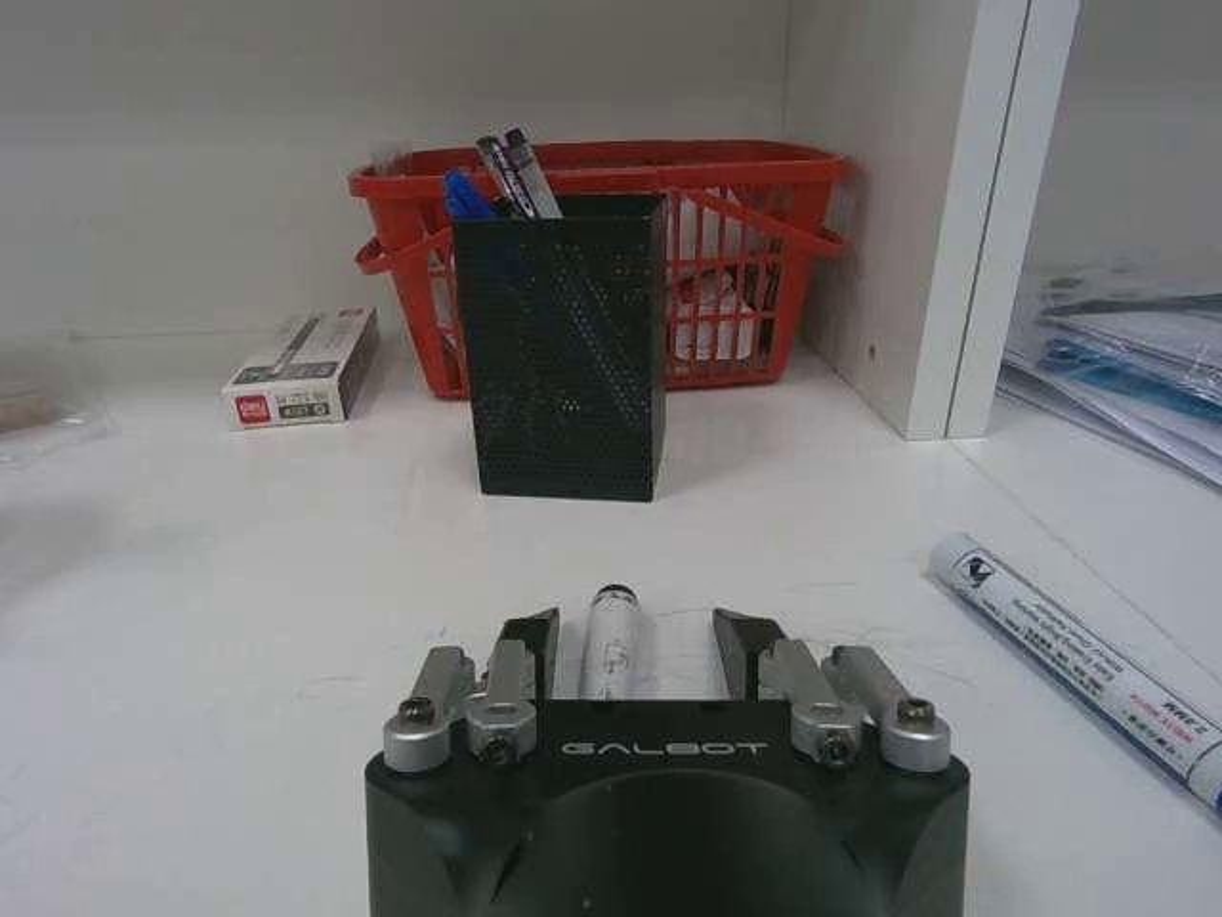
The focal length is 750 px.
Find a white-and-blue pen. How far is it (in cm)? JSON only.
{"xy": [1070, 660], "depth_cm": 19.6}
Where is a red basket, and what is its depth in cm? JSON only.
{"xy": [745, 251], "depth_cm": 36.5}
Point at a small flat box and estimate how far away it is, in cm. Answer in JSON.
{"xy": [302, 365], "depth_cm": 39.3}
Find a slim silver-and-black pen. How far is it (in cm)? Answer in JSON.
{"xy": [611, 648], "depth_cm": 20.8}
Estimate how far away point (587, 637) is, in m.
0.216
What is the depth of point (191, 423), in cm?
38.8
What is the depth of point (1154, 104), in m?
0.513
